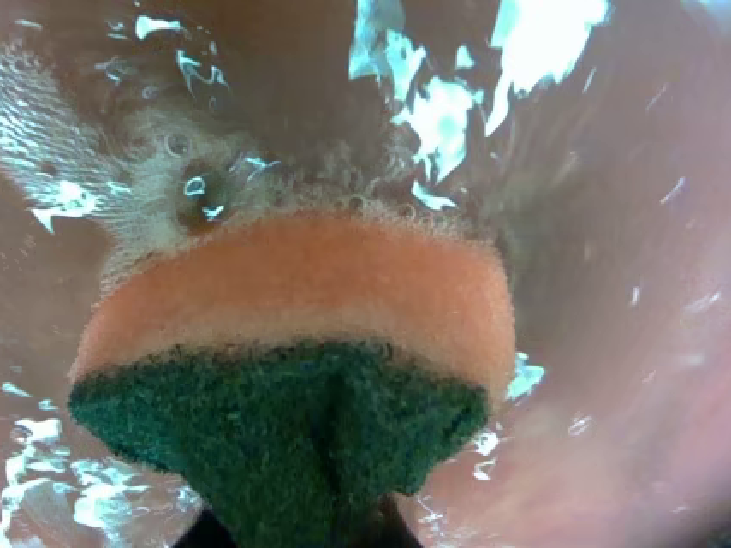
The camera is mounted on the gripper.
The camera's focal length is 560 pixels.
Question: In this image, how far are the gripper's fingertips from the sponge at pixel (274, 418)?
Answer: 3.7 centimetres

